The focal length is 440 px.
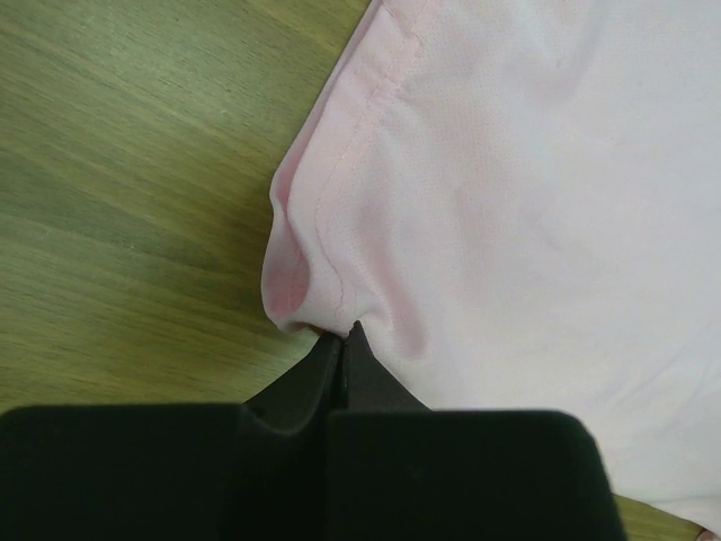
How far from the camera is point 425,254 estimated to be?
0.566 feet

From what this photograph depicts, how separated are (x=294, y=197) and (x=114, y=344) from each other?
78 millimetres

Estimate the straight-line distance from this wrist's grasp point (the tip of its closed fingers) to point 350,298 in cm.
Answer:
1.2

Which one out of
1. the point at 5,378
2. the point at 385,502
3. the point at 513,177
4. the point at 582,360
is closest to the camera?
the point at 385,502

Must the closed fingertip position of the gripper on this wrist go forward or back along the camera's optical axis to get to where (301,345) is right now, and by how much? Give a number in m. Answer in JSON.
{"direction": "forward", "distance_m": 0.020}

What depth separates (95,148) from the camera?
0.13 meters

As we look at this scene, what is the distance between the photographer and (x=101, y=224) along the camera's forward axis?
0.450ft

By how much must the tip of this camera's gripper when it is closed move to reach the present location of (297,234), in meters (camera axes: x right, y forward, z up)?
(-0.016, 0.001, 0.033)

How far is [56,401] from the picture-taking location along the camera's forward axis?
0.478 ft

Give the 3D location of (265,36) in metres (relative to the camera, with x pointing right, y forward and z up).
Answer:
(-0.031, 0.139, 0.076)

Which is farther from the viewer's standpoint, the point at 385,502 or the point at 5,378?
the point at 5,378

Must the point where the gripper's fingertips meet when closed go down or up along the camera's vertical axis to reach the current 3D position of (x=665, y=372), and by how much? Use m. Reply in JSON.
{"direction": "down", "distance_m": 0.033}

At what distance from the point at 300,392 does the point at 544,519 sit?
0.206 ft

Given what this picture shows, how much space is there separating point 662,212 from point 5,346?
0.27m

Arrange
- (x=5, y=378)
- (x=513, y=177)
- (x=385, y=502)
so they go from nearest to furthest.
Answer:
1. (x=385, y=502)
2. (x=5, y=378)
3. (x=513, y=177)

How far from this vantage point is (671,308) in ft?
0.74

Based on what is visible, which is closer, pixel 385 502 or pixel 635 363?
pixel 385 502

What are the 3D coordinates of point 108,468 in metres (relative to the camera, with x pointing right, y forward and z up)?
(-0.018, 0.031, -0.013)

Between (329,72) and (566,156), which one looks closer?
(329,72)

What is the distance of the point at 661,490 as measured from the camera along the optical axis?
265mm

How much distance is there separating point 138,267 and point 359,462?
0.14 meters

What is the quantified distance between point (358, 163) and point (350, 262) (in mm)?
35

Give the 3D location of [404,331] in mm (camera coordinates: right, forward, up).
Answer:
(16, 175, -22)

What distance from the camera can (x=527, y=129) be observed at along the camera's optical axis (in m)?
0.17

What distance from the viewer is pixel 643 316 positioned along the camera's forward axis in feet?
0.72

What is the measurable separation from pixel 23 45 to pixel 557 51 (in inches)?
6.96

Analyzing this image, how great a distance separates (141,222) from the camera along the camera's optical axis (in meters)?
0.14
